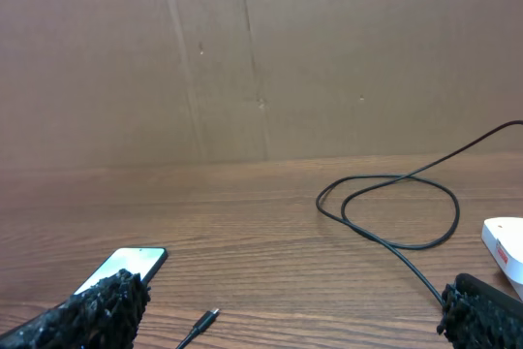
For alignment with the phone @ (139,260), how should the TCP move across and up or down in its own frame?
201 millimetres left, 189 millimetres down
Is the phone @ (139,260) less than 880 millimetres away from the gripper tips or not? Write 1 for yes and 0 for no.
1
